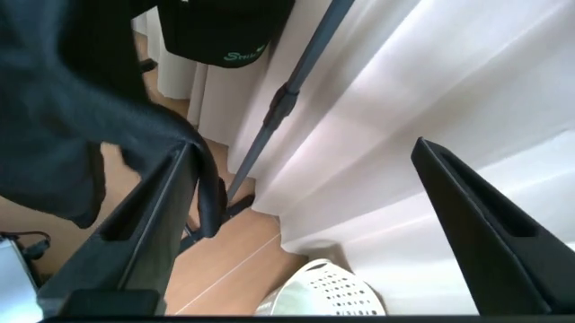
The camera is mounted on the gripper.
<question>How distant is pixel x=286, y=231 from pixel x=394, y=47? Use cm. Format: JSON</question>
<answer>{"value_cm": 79.0}</answer>
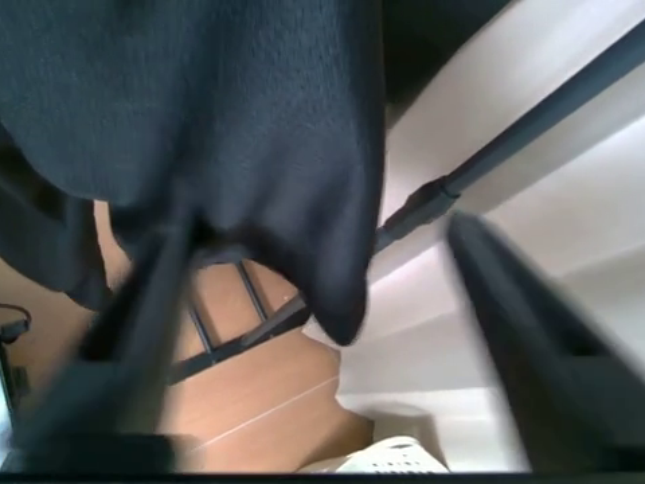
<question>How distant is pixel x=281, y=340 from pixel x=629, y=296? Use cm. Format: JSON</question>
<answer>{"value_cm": 79.1}</answer>
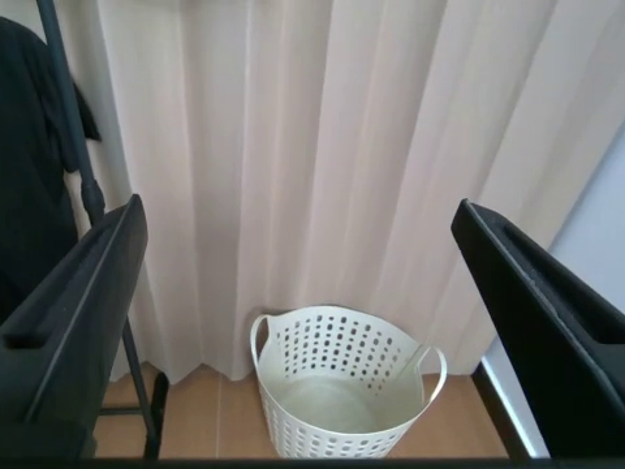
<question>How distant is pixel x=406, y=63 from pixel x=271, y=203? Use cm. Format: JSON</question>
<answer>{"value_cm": 38.9}</answer>
